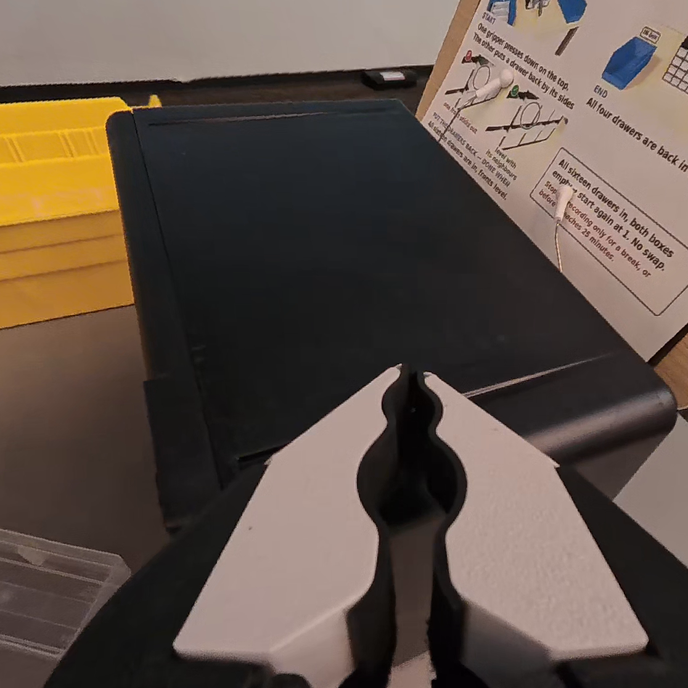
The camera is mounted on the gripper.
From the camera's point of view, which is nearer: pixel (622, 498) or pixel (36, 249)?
pixel (622, 498)
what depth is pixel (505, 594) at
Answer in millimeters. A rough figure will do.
63 mm
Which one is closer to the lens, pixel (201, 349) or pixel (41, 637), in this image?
pixel (201, 349)
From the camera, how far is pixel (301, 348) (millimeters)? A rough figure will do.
169 mm
